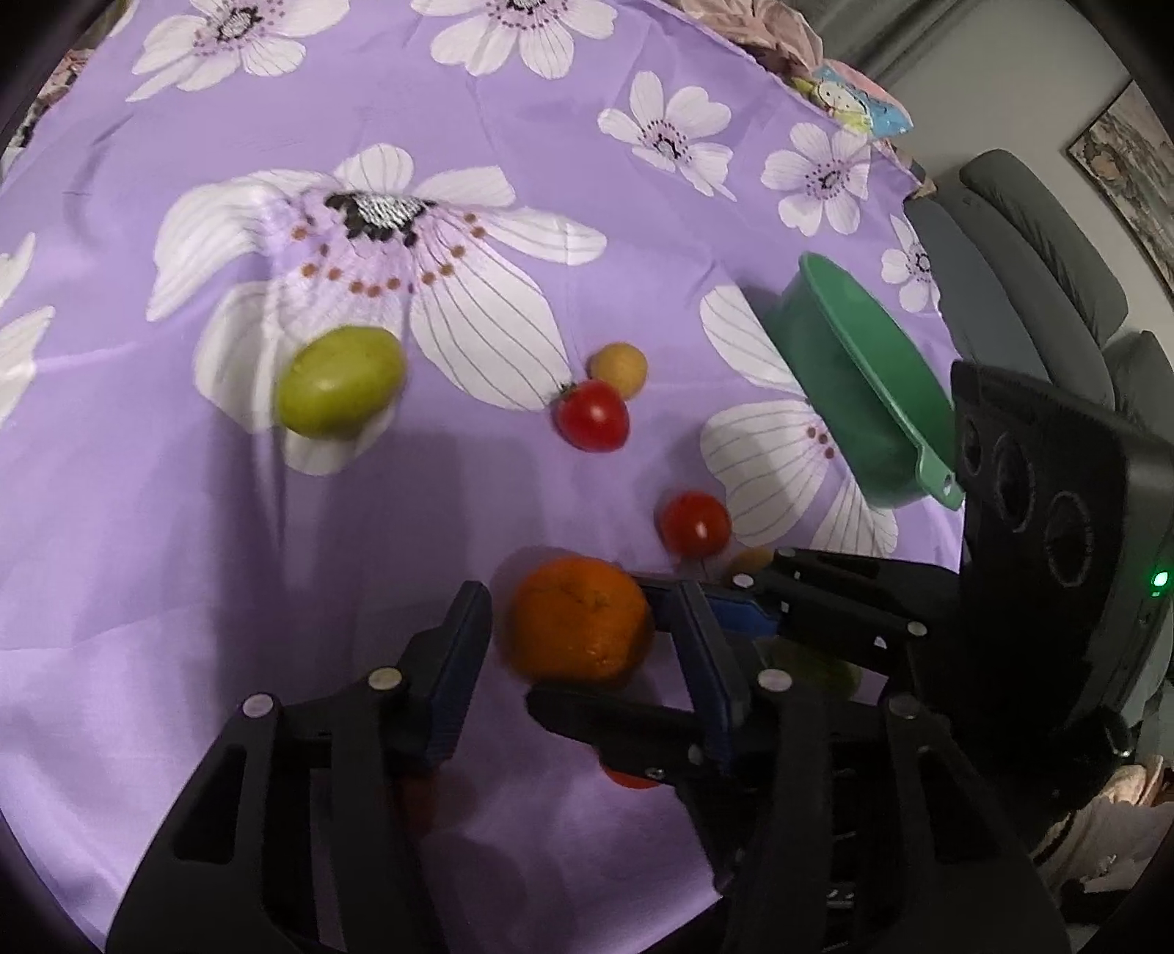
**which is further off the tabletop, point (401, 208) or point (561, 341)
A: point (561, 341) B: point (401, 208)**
B

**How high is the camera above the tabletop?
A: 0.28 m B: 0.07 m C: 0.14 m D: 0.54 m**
C

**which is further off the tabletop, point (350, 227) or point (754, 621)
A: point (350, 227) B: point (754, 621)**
B

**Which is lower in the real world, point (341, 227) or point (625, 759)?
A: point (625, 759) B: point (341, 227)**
B

